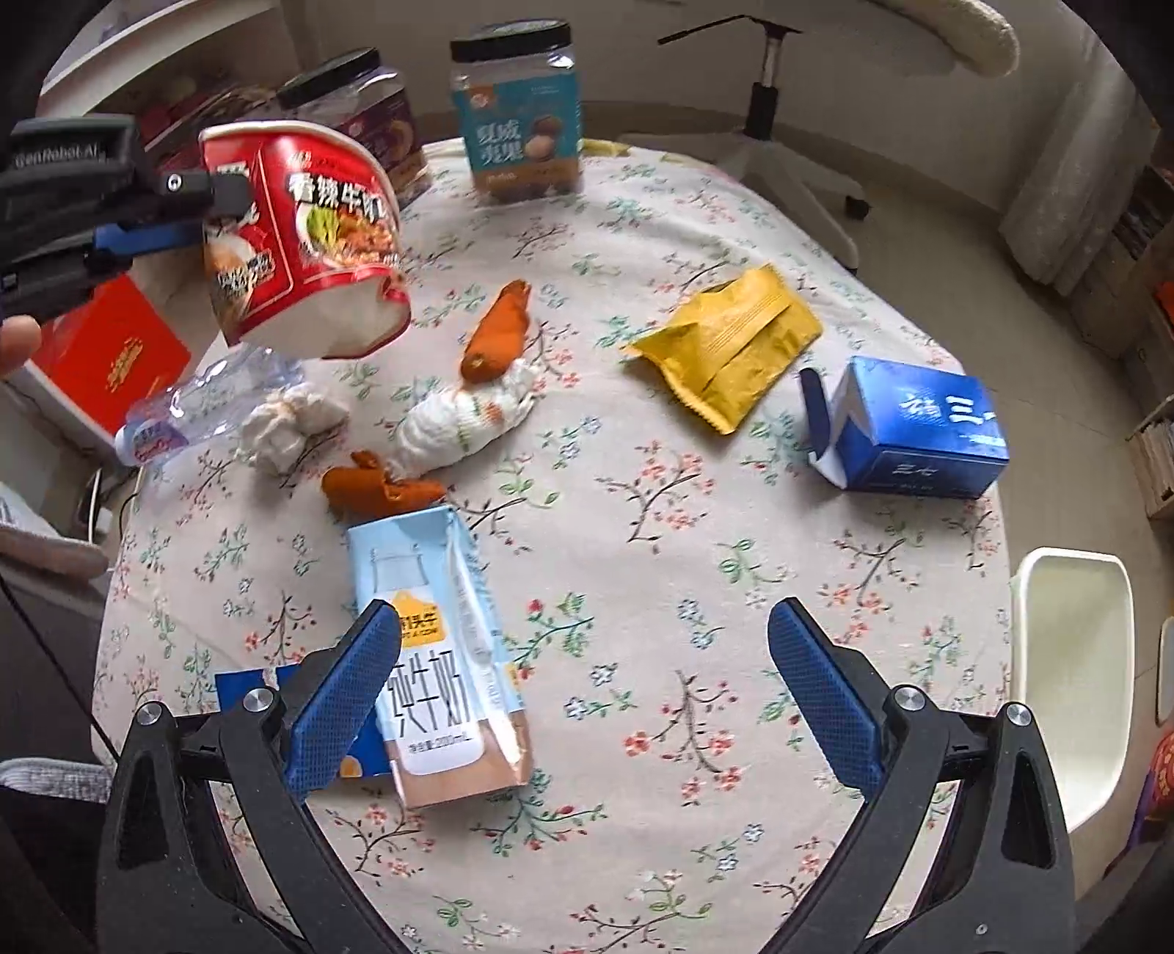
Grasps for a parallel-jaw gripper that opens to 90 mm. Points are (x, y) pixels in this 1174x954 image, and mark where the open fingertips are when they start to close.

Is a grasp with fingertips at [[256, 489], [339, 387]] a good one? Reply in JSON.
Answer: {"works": true}

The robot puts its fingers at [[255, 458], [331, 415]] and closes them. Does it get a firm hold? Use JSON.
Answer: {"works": false, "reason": "too_narrow"}

